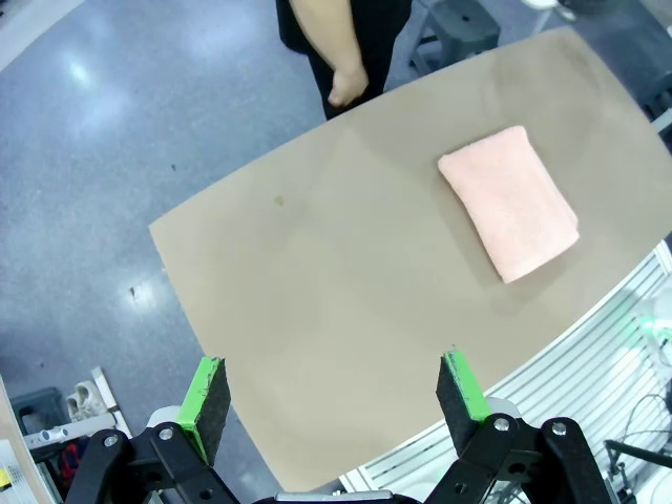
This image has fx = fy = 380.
<question>Camera-to-towel near <509, 203> range? [cm]</question>
<answer>63 cm</answer>
<question>how much further is point <138, 213> than point <398, 151> from the cam
[cm]</question>
<answer>95 cm</answer>
<question>i need the depth for point <138, 48>
[cm]</question>
<answer>190 cm</answer>
<question>What's the range from the camera to point <154, 364>? [cm]</question>
<answer>152 cm</answer>
<question>Who's farther from the camera here, point <498, 284> or point <71, 55>?</question>
<answer>Point <71, 55></answer>
<question>Camera distance of point <23, 224>? [cm]</question>
<answer>170 cm</answer>
<question>How far from point <71, 55> is the towel near <509, 203>? [cm]</question>
<answer>287 cm</answer>
